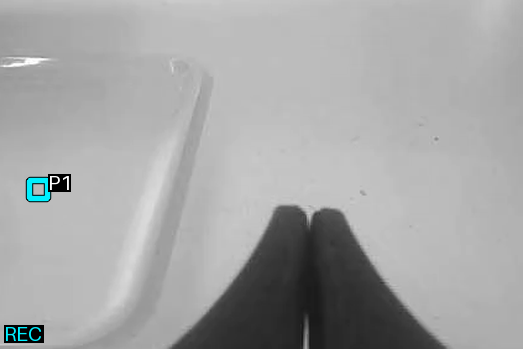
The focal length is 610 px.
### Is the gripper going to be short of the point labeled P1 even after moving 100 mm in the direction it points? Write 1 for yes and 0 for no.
1

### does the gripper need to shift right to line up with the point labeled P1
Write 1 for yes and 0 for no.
0

